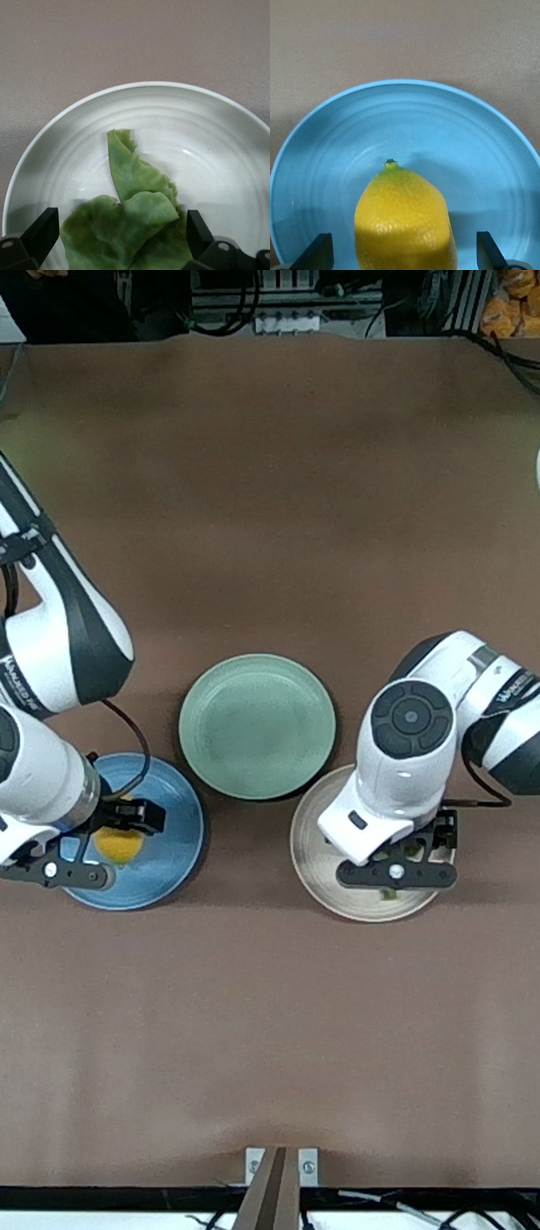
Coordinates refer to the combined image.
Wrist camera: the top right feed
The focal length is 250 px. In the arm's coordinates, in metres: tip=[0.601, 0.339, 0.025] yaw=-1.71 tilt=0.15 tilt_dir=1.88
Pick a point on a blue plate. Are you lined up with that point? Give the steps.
Blue plate: pixel (408, 120)
Going straight down, the gripper lands at: (405, 235)
Gap right in the picture ≈ 0.000 m
Gap up in the picture ≈ 0.076 m
Picture right, in the arm's axes = (cos(yaw), sin(yaw)) = (cos(-1.71), sin(-1.71)) = (-0.139, -0.990)
Picture up, in the arm's axes = (-sin(yaw), cos(yaw)) = (0.990, -0.139)
Move = gap right · picture right + gap up · picture up = 0.000 · (-0.139, -0.990) + 0.076 · (0.990, -0.139) = (0.075, -0.011) m
Target = tip + move = (0.601, 0.339) + (0.075, -0.011) = (0.676, 0.328) m
Distance to move = √(0.075² + (-0.011)²) = 0.076 m
Lined up (within 0.02 m)? 0.076 ≥ 0.02, so no
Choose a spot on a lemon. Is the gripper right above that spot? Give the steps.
Lemon: pixel (405, 231)
Going straight down, the gripper lands at: (405, 235)
Gap right in the picture ≈ 0.007 m
Gap up in the picture ≈ 0.021 m
Picture right, in the arm's axes = (cos(yaw), sin(yaw)) = (cos(-1.71), sin(-1.71)) = (-0.139, -0.990)
Picture up, in the arm's axes = (-sin(yaw), cos(yaw)) = (0.990, -0.139)
Move = gap right · picture right + gap up · picture up = 0.007 · (-0.139, -0.990) + 0.021 · (0.990, -0.139) = (0.020, -0.010) m
Target = tip + move = (0.601, 0.339) + (0.020, -0.010) = (0.621, 0.329) m
Distance to move = √(0.020² + (-0.010)²) = 0.022 m
Lined up (within 0.02 m)? 0.022 ≥ 0.02, so no
